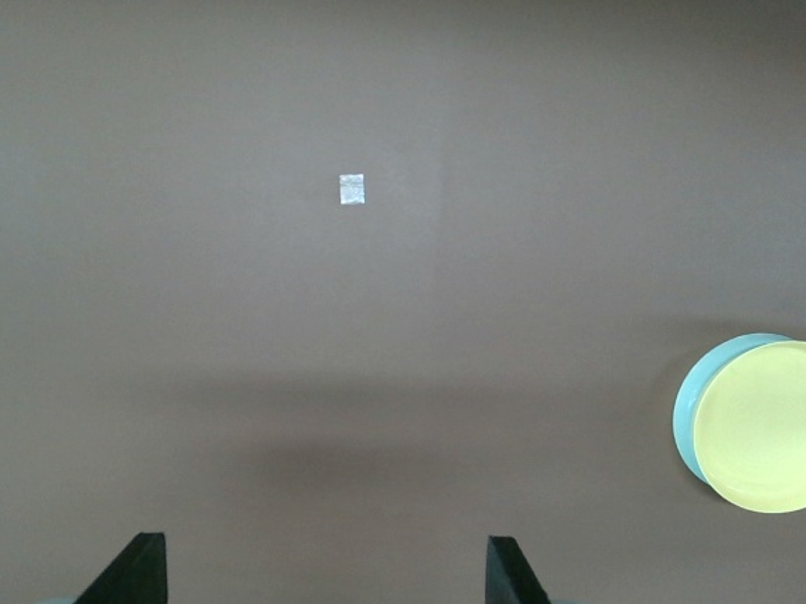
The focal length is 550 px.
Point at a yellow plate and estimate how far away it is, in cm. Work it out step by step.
Position in the image: (752, 409)
Endpoints: (749, 351), (749, 509)
Size in pixels = 509 - 351 = 158 px
True size ~ 17.4 cm
Distance = focal length * true size / size in pixels = 550 * 17.4 / 158 = 60.6 cm
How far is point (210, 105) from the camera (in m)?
0.544
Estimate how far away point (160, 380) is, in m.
0.582
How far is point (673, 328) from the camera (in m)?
0.580
